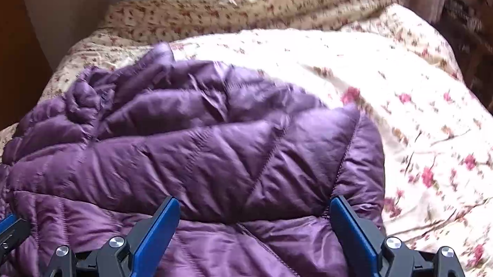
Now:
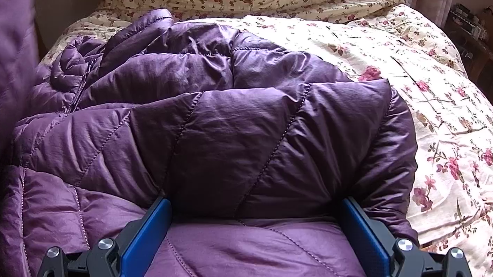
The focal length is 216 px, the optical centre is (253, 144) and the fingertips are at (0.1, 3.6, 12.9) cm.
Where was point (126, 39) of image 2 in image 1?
[133, 76]
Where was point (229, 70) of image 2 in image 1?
[225, 107]
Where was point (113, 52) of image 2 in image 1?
[123, 89]
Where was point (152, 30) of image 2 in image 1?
[156, 67]
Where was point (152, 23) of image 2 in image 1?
[155, 60]
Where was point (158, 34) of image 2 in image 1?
[162, 71]
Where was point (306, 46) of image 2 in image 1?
[294, 70]
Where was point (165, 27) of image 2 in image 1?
[167, 64]
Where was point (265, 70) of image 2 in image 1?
[254, 106]
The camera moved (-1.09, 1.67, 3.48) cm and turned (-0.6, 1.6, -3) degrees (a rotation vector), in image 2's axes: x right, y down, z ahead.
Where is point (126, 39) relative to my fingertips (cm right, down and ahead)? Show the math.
Match in image 1: (133, 76)
Lens distortion: too large to triangulate
Depth by eye ≈ 16.3 cm
Right of the camera ≈ -12.2 cm
Down from the camera ≈ -10.1 cm
Offset = (right, down, depth) - fingertips = (-12.2, -10.1, 16.3) - (0.1, 3.6, 12.9) = (-12.3, -13.7, 3.4) cm
Between the fingers? no
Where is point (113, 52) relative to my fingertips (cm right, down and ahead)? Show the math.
Match in image 1: (123, 89)
Lens distortion: too large to triangulate
Depth by eye ≈ 15.7 cm
Right of the camera ≈ -13.1 cm
Down from the camera ≈ -8.5 cm
Offset = (right, down, depth) - fingertips = (-13.1, -8.5, 15.7) - (0.1, 3.6, 12.9) = (-13.2, -12.1, 2.8) cm
Between the fingers? no
